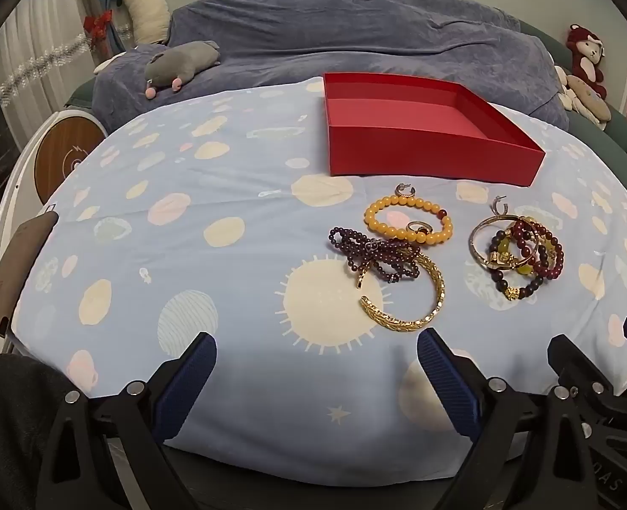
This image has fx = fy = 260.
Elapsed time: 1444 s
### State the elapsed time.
The elapsed time is 1444 s.

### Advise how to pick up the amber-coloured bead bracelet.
Pinch the beads gently and lift

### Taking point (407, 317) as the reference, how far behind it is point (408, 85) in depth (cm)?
19.5 cm

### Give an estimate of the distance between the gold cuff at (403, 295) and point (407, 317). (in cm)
1.5 cm

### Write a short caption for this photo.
Assorted jewellery beside a red box

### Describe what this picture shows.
Bracelets, small rings and an open red box lie on a light blue patterned cloth, with dark gripper fingers in front and a grey-covered sofa with plush toys behind.

